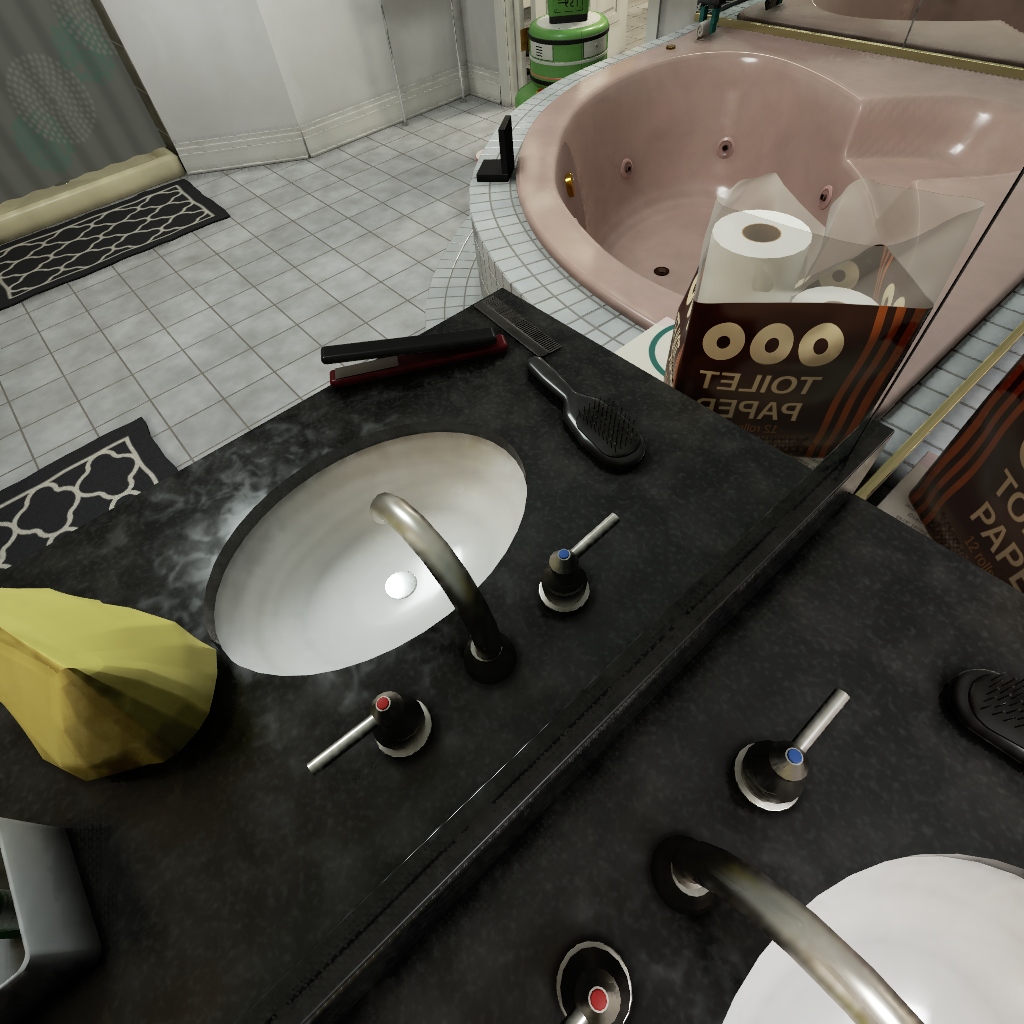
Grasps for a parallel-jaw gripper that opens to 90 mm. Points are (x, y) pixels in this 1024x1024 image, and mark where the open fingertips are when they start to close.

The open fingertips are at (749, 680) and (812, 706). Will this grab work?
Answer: No

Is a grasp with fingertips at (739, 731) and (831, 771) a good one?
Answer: Yes

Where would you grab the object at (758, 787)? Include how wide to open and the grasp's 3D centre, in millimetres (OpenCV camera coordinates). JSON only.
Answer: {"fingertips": [[779, 720], [822, 779]], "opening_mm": 47, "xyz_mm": [220, 181, 423]}

